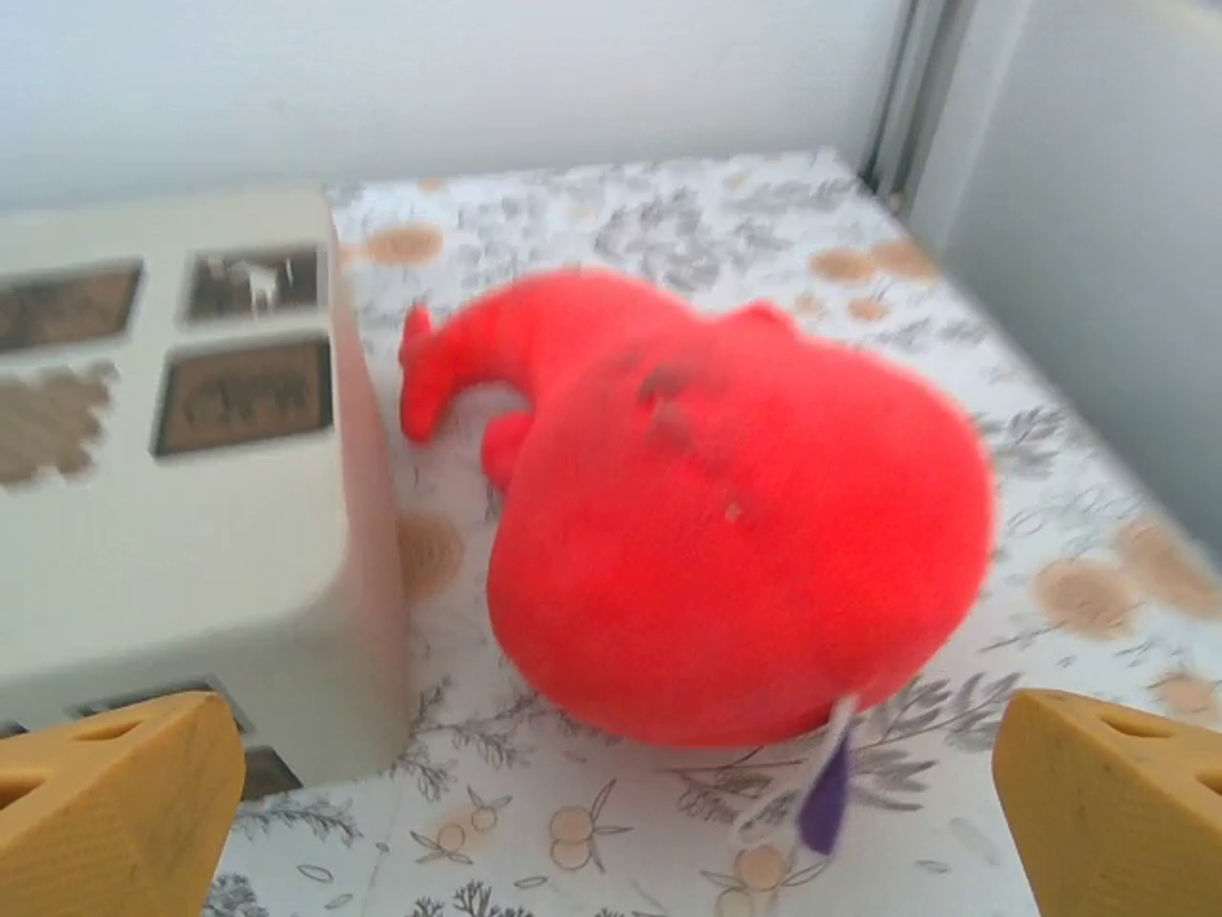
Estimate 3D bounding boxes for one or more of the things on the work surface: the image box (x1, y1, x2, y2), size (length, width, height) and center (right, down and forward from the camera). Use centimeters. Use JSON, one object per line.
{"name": "red plush whale toy", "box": [399, 269, 993, 747], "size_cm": [19.4, 11.5, 9.7], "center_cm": [0.8, -0.7, 22.3]}

